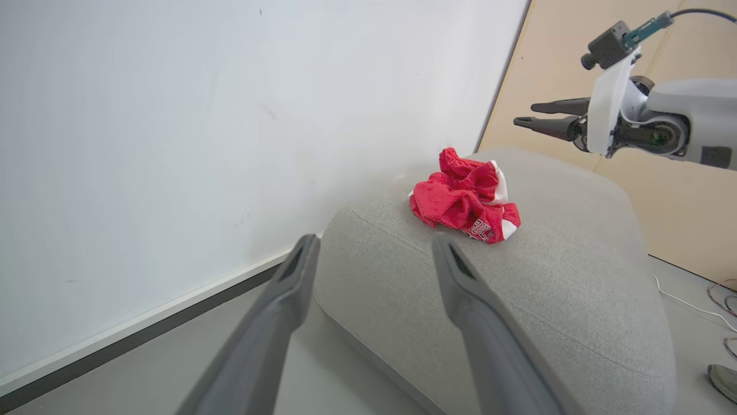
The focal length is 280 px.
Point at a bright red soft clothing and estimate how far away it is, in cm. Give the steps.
Location: (456, 200)
Edges: (423, 181), (518, 210)
Size in the image = sqrt((518 - 423)^2 + (210 - 181)^2) = 99 px
True size: about 15.8 cm
Depth = focal length * true size / size in the image = 280 * 15.8 / 99 = 44.7 cm
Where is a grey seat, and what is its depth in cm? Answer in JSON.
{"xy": [566, 272], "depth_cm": 39.4}
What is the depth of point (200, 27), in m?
0.399
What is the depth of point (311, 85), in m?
0.594
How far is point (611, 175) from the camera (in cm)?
123.6
